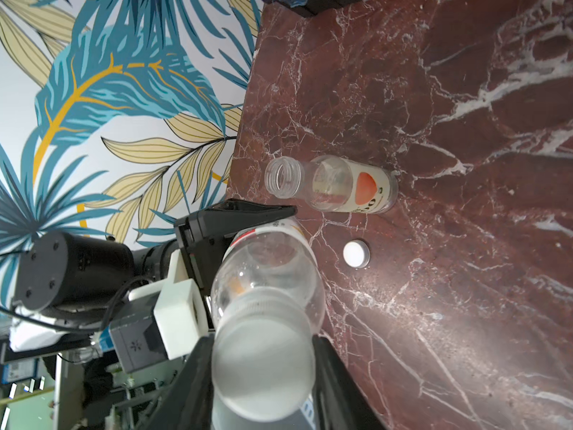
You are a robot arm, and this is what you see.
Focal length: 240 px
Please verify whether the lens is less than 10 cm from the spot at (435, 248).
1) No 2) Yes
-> 1
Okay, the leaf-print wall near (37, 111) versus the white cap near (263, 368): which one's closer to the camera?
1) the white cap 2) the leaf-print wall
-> 1
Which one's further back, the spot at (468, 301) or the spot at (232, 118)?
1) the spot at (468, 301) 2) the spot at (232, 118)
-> 2
